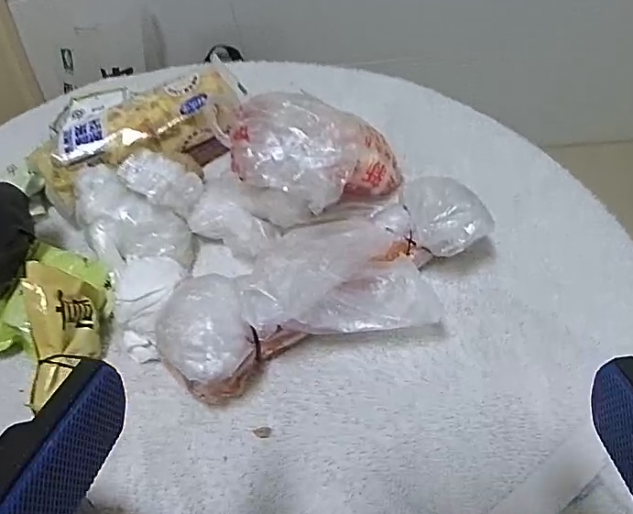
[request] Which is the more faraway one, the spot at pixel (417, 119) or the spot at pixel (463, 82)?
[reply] The spot at pixel (463, 82)
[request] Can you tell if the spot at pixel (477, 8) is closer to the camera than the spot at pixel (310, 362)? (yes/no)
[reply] No
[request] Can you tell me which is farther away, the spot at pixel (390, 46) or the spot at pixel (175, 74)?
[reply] The spot at pixel (390, 46)
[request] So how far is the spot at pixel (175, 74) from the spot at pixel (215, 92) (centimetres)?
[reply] Around 13cm
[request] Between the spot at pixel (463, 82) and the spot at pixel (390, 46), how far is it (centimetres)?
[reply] Around 20cm
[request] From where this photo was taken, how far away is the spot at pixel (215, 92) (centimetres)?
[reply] Around 33cm
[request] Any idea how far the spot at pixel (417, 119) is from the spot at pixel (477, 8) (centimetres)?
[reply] Around 89cm
